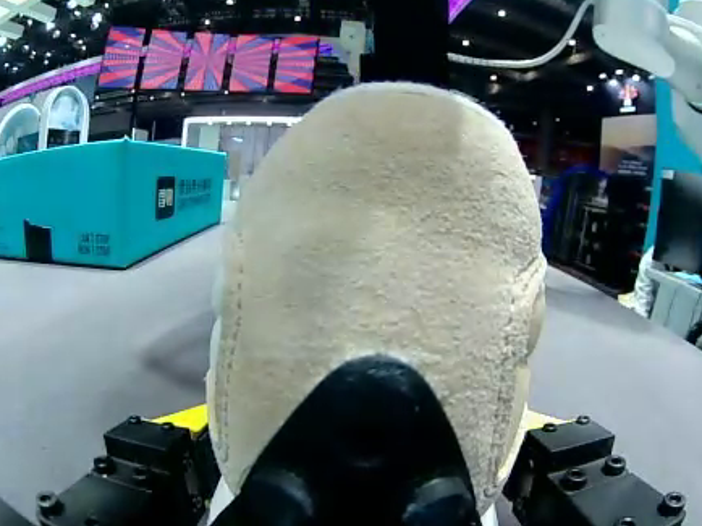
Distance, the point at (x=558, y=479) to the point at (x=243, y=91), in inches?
227.1 inches
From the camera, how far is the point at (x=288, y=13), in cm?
431.2 centimeters
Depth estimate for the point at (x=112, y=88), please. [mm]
4166 millimeters
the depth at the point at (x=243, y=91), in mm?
4785 millimeters
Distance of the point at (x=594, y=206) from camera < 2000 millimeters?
no
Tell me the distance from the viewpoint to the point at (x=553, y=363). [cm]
20.6 centimeters
